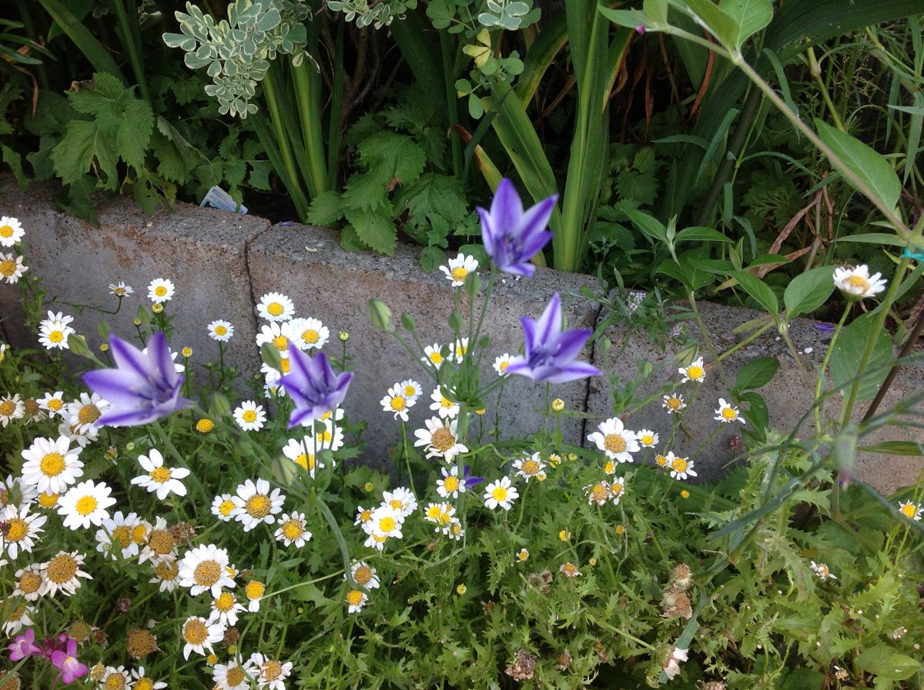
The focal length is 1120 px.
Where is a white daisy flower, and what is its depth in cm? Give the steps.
Pixel: (51, 464)
Edge pixels: (22, 468), (80, 461)
Span in pixels = sqrt((80 - 22)^2 + (468 - 461)^2) = 58 px
Real span: about 3.8 cm
Depth = focal length * real span / span in pixels = 1120 * 3.8 / 58 = 73.4 cm
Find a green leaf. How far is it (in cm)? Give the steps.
Pixel: (862, 165)
Edge pixels: (815, 119), (897, 198)
Span in pixels = sqrt((897 - 815)^2 + (198 - 119)^2) = 114 px
Real span: about 6.6 cm
Depth = focal length * real span / span in pixels = 1120 * 6.6 / 114 = 64.8 cm
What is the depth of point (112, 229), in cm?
96.8
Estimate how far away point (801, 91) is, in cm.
91.2
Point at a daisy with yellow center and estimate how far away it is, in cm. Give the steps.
Pixel: (160, 476)
Edge pixels: (138, 461), (185, 491)
Span in pixels = sqrt((185 - 138)^2 + (491 - 461)^2) = 56 px
Real span: about 3.5 cm
Depth = focal length * real span / span in pixels = 1120 * 3.5 / 56 = 70.0 cm
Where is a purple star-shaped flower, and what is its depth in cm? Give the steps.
Pixel: (138, 383)
Edge pixels: (97, 420), (172, 364)
Span in pixels = sqrt((172 - 97)^2 + (420 - 364)^2) = 94 px
Real span: about 4.6 cm
Depth = focal length * real span / span in pixels = 1120 * 4.6 / 94 = 54.8 cm
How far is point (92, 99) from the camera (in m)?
0.912
